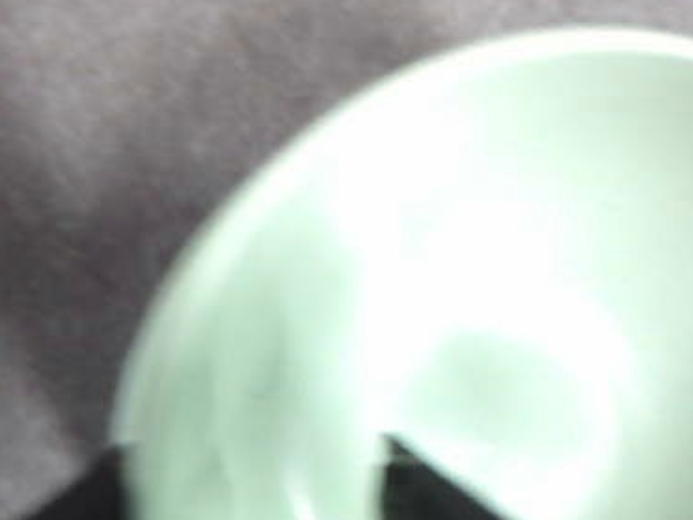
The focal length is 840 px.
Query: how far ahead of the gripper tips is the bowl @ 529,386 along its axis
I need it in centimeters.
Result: 7.0 cm
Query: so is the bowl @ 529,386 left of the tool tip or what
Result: Nope
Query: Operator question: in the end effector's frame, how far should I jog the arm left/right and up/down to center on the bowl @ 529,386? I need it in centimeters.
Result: Right by 6.5 cm, down by 2.2 cm
